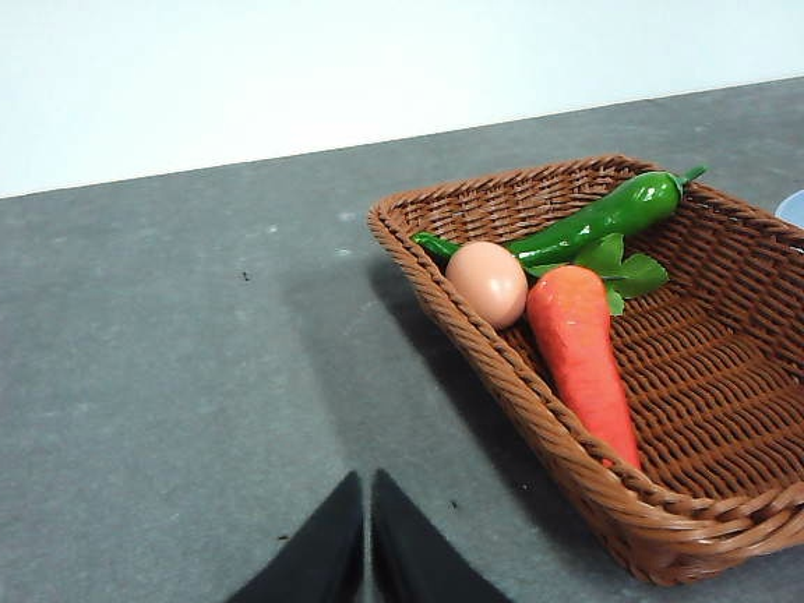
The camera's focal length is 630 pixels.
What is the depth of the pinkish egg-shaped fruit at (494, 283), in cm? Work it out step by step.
Real size ≈ 5.3 cm
Edge pixels: (459, 248), (523, 312)
Size in the image = √((523 − 459)² + (312 − 248)²) = 91 px
Distance = focal length × real size / size in the image = 630 × 5.3 / 91 = 36.7 cm
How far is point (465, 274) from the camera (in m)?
0.355
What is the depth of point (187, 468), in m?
0.312
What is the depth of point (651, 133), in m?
0.682
